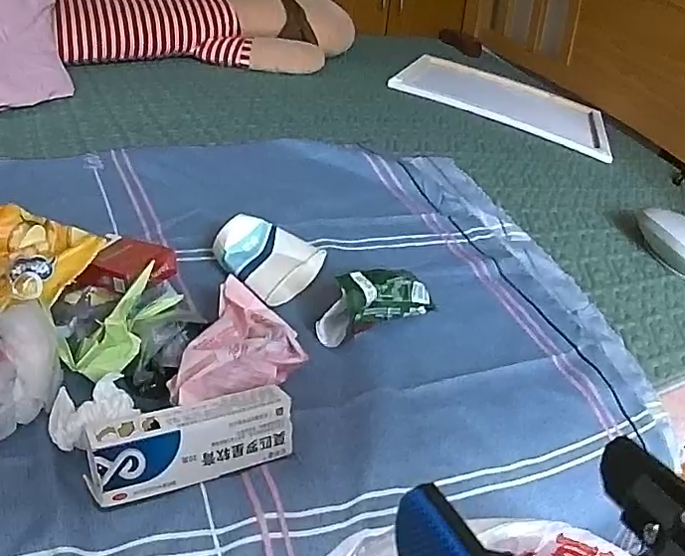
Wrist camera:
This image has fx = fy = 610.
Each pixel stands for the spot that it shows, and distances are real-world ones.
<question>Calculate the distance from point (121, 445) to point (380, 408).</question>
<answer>20.6 cm</answer>
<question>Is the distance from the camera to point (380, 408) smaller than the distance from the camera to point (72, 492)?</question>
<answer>no</answer>
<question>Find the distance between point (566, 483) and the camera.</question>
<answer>45.7 cm</answer>
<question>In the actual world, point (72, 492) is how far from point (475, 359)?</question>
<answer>36.2 cm</answer>
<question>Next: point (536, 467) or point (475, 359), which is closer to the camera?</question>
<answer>point (536, 467)</answer>
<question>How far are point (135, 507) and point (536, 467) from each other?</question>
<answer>30.8 cm</answer>
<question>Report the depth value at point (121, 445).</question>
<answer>33.8 cm</answer>
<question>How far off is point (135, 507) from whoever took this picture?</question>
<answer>34.3 cm</answer>
